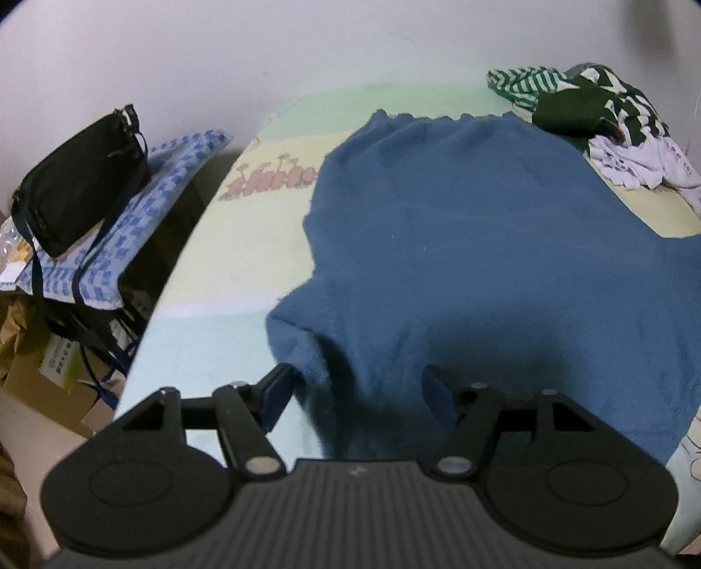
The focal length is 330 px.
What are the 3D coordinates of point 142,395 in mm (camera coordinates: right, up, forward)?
(-183, -87, 219)

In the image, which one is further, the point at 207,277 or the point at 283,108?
the point at 283,108

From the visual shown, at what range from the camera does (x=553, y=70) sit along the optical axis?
0.455 meters

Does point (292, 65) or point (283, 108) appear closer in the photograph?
point (292, 65)

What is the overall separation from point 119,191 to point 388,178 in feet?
1.463

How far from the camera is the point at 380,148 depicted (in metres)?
0.392

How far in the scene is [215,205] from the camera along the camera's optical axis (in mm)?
373

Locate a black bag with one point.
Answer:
[79,184]

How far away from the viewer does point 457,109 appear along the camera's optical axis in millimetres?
503

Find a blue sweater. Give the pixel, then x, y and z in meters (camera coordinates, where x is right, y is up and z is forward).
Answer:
(460, 218), at (0.090, 0.066, 0.283)

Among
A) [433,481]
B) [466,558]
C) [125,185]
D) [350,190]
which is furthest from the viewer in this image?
[125,185]

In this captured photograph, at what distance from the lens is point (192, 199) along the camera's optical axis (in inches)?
25.71

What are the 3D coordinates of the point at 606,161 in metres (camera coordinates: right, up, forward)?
(0.371, 0.196, 0.363)

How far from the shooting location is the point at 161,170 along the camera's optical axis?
0.500m

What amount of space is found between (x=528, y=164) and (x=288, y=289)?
12.89 inches

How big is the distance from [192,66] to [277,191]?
499 mm

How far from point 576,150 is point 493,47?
0.341 m

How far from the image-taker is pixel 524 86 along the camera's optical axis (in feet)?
1.590

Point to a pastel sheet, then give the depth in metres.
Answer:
(246,262), 0.300 metres

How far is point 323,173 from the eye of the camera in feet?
1.211
